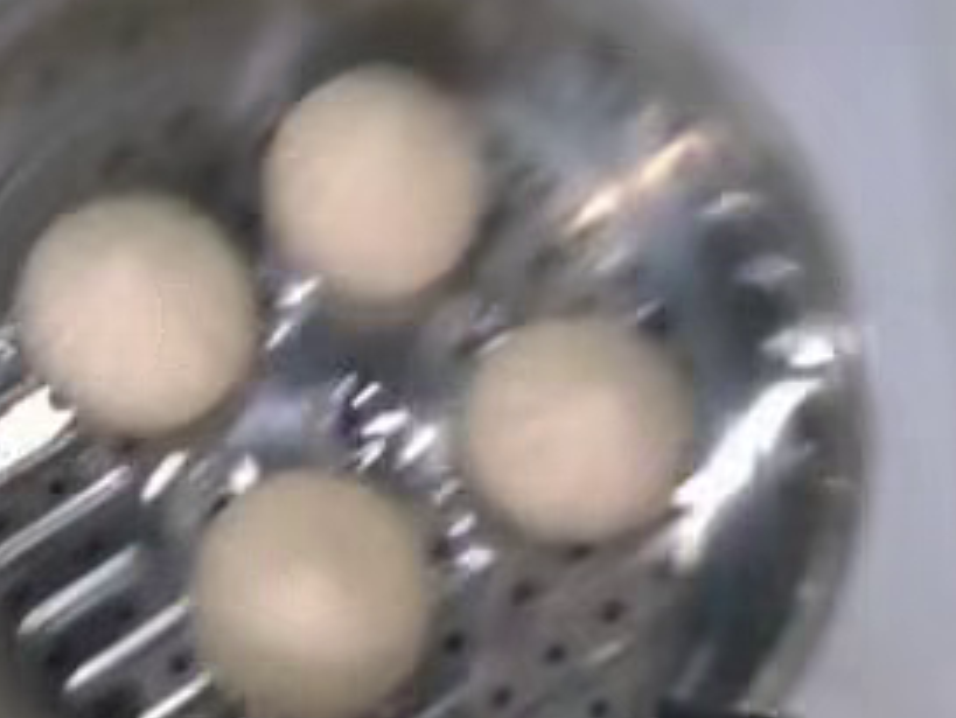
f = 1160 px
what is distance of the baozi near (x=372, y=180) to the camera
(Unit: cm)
37.4 cm

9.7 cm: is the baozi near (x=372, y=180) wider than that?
no

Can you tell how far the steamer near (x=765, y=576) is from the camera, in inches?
13.9 in

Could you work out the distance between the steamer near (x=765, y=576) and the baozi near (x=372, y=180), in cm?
17.6 cm

